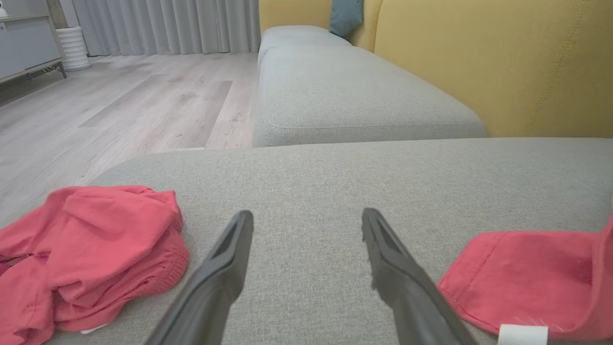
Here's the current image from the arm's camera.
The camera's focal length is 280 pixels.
- How far off is pixel (217, 287) from whoever took this picture in metres? A rough figure will do.
- 0.07 meters
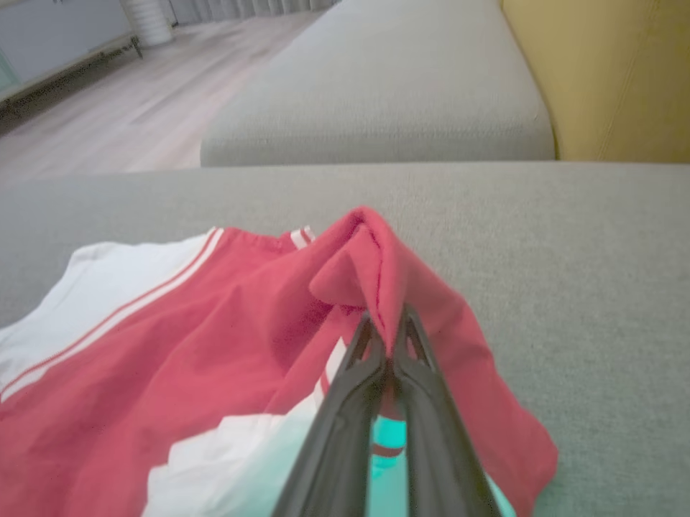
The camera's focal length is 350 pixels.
- How far off is pixel (92, 32) from whoever took this picture in metres? A rough figure will do.
- 2.44 meters
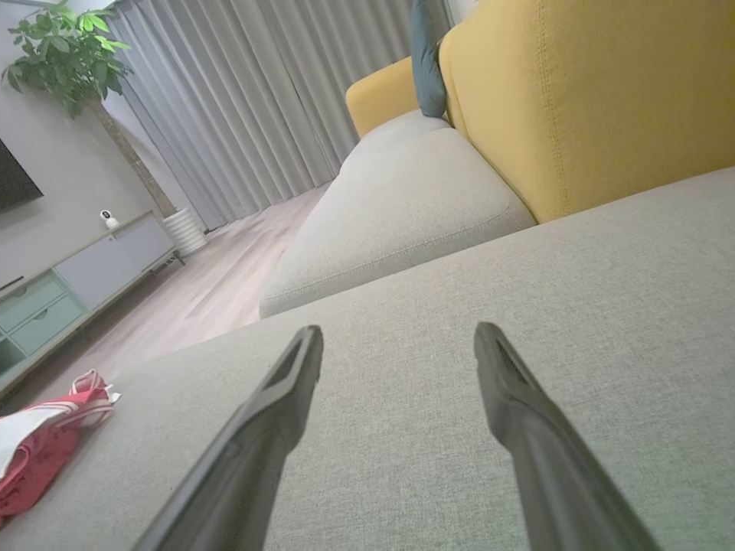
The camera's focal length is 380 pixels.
- How far off is pixel (518, 330) from whoever took this picture in metres? A rough figure will do.
- 0.29 meters
